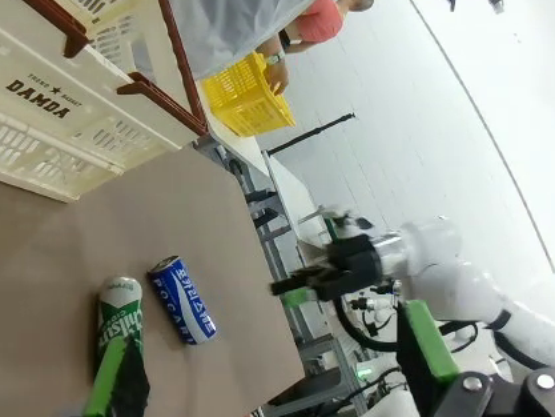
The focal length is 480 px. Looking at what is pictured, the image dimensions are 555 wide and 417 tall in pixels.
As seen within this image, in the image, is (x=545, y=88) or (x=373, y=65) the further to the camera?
(x=373, y=65)

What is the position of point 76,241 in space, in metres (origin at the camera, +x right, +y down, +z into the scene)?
(-0.245, 0.043, 0.555)

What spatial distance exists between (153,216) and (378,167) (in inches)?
157.64

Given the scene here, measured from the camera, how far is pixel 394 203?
450.0 cm

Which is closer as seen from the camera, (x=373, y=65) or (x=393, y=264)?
(x=393, y=264)

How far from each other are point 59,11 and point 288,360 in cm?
101.7

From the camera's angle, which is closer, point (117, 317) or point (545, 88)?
point (117, 317)

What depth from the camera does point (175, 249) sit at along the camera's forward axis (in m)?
0.813

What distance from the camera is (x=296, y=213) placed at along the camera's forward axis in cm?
322.8

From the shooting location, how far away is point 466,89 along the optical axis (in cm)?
429.5

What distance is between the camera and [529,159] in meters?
4.037

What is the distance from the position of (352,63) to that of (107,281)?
14.936ft

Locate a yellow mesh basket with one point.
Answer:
(246, 97)

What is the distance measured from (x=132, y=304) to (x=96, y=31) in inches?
14.81

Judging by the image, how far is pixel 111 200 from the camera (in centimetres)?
67.0

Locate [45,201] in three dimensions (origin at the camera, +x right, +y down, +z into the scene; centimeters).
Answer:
(-27.2, -0.5, 52.4)

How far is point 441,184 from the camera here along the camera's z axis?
14.257ft

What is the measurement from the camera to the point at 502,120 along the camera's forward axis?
13.611 ft
